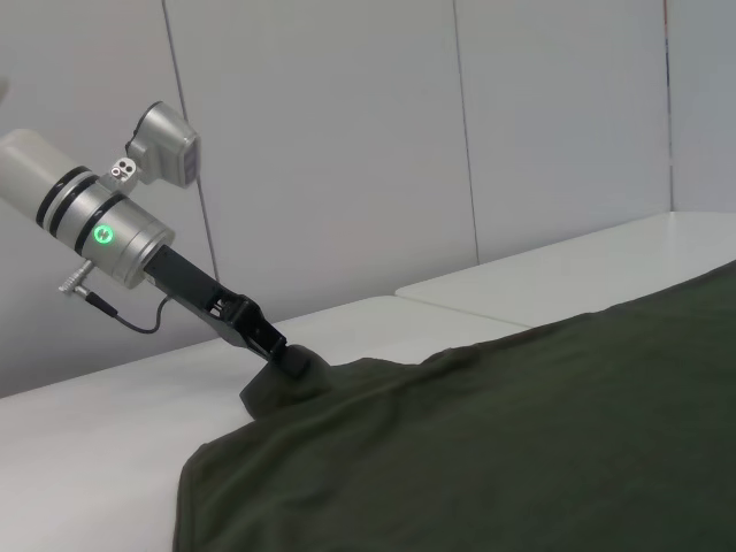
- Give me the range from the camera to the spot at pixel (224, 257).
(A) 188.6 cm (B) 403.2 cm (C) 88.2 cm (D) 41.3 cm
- C
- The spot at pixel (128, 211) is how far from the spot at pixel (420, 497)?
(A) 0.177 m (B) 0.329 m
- B
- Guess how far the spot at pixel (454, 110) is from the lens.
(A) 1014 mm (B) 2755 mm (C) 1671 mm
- A
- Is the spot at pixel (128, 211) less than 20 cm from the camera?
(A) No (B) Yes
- A
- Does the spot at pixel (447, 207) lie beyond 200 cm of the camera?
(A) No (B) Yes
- A
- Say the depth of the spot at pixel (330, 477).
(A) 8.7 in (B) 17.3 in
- B
